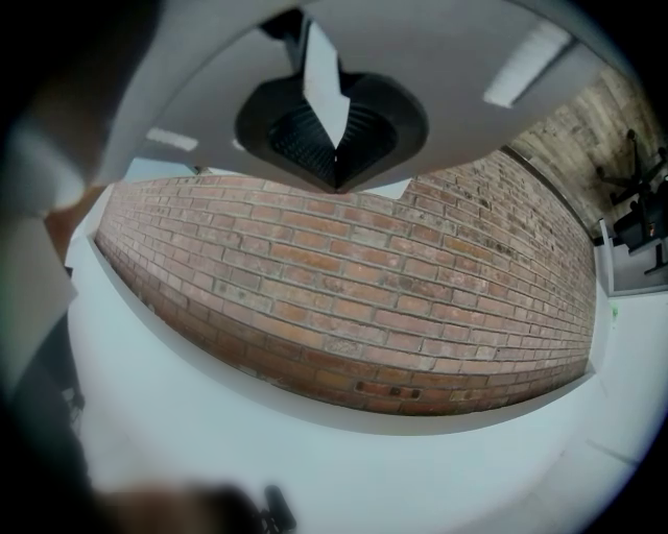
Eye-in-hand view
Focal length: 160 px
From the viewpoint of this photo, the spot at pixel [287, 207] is 20.2 inches away.
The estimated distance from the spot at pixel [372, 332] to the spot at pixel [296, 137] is 18.7 inches.
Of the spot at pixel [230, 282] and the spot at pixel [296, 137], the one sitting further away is the spot at pixel [230, 282].
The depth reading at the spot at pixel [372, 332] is 17.5 inches.
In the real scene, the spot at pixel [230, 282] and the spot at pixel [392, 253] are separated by 21.7 inches, point to point.
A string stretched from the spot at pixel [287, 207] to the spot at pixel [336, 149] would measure 18.1 inches.
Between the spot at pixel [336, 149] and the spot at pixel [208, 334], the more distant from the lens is the spot at pixel [208, 334].
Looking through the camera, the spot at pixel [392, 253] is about 18.6 inches away.
